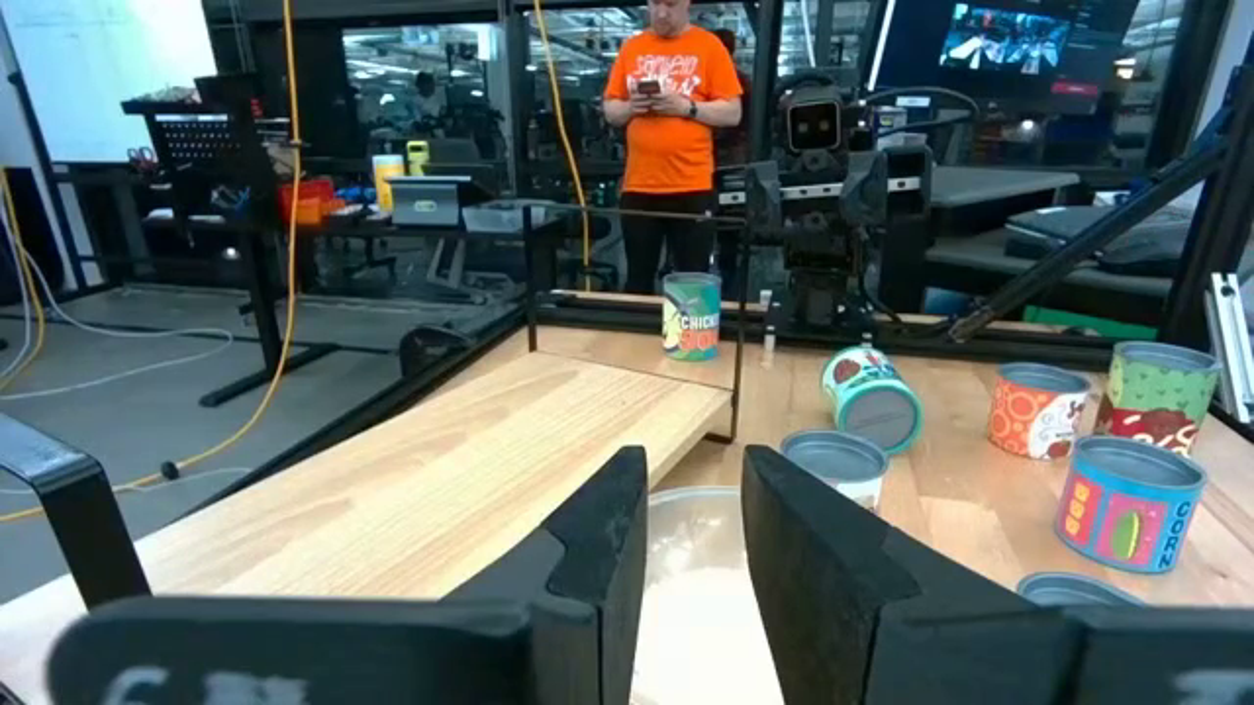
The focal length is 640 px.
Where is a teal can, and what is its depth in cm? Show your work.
Pixel: (690, 290)
Endpoints: (691, 273), (691, 361)
Size in the image = 361 - 273 = 88 px
Physical size ≈ 9.5 cm
Depth = focal length · physical size / size in the image = 640 · 9.5 / 88 = 69.1 cm
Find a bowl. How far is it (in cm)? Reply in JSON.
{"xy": [702, 653], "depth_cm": 29.4}
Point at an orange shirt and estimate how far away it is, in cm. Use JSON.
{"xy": [686, 61], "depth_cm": 221.1}
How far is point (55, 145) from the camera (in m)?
3.357
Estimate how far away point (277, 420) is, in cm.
244.1
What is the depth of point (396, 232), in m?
2.081
